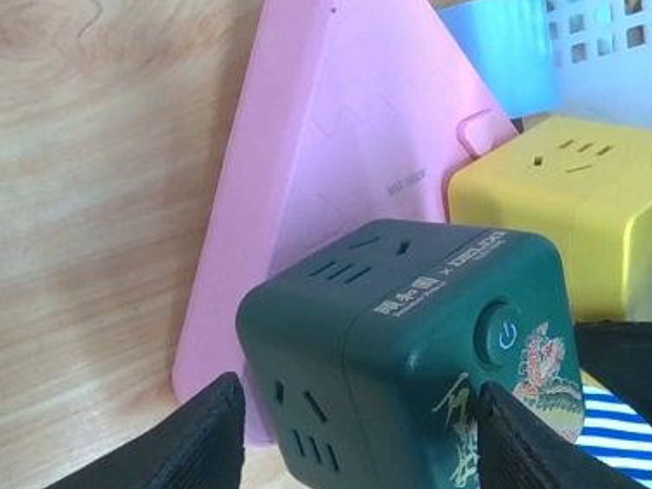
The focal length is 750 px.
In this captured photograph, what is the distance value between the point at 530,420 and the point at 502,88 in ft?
0.556

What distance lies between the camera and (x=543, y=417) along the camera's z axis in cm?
16.5

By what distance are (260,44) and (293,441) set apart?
0.339 feet

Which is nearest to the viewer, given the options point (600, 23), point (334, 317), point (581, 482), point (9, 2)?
point (581, 482)

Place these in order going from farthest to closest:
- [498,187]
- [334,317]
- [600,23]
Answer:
1. [600,23]
2. [498,187]
3. [334,317]

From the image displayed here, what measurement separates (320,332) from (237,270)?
50 mm

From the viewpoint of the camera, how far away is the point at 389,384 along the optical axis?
136 mm

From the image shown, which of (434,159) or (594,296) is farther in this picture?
(434,159)

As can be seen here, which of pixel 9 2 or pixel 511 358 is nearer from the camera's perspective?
pixel 511 358

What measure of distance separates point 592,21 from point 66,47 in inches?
6.76

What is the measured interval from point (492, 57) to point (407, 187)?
7.4 cm

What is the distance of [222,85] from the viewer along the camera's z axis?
0.224 meters

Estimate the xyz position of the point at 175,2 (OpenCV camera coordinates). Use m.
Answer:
(-0.042, -0.067, 0.215)

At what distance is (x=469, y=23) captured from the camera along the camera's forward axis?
0.255 metres

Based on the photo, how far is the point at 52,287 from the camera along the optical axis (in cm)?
19.4

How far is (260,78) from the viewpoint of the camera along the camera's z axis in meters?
0.199

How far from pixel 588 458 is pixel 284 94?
124mm

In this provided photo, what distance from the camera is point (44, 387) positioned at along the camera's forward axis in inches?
7.57

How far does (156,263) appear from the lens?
0.211 metres

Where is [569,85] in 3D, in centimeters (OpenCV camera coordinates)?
(8.9, -5.8, 27.3)

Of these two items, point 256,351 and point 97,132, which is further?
point 97,132

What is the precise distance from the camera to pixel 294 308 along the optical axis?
0.159 metres

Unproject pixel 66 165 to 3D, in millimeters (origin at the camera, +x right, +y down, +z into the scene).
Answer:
(-67, -20, 197)
